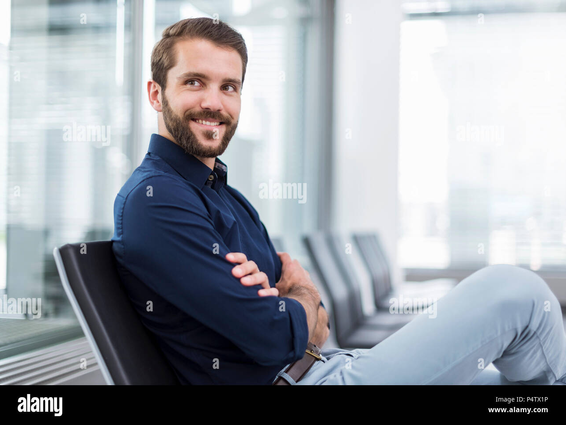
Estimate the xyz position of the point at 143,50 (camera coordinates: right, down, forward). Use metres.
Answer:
(-0.59, -0.69, 2.15)

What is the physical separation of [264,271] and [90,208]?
94 cm

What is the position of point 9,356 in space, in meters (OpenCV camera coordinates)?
(-0.79, 0.42, 1.47)

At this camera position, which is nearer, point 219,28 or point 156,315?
point 156,315

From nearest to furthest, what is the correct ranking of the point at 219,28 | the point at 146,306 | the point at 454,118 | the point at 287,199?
the point at 146,306
the point at 219,28
the point at 287,199
the point at 454,118

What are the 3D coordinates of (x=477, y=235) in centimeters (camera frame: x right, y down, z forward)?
(197, 23, 514)

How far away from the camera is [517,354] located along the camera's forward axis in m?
1.14

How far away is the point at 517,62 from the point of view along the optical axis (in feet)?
16.7

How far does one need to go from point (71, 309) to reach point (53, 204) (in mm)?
379

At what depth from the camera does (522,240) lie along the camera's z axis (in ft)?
16.7

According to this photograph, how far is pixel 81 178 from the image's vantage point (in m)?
1.86

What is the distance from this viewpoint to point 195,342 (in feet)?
3.37

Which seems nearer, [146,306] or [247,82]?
[146,306]

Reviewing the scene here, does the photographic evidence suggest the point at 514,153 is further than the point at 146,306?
Yes

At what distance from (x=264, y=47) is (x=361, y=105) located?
1.58 m

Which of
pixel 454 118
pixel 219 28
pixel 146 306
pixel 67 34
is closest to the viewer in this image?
pixel 146 306

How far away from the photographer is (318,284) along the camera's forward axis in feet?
7.84

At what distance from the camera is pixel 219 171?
1290 mm

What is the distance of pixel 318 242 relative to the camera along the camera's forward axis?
7.77 ft

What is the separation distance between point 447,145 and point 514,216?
97cm

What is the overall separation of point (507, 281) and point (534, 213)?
440cm

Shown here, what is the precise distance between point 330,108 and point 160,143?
4.26 meters

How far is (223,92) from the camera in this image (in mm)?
1211
